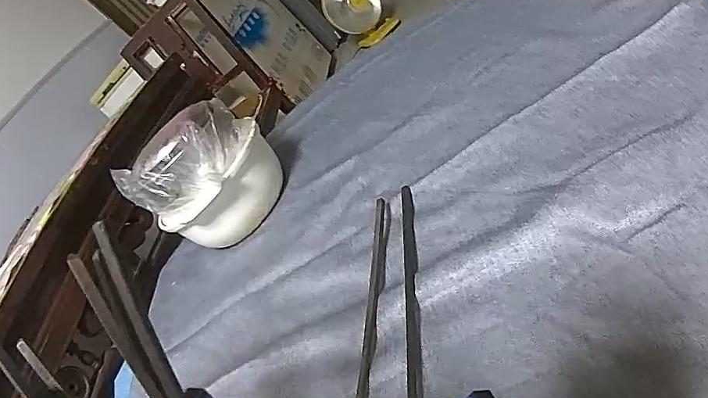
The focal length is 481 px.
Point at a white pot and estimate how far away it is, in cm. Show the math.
Pixel: (238, 204)
Edge pixels: (190, 239), (277, 160)
Size in pixels = sqrt((277 - 190)^2 + (239 - 160)^2) = 118 px
Actual size ≈ 14.7 cm
Distance from the camera = focal length * actual size / size in pixels = 481 * 14.7 / 118 = 59.9 cm
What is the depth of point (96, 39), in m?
2.049
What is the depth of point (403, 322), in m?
0.336
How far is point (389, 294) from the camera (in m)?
0.362
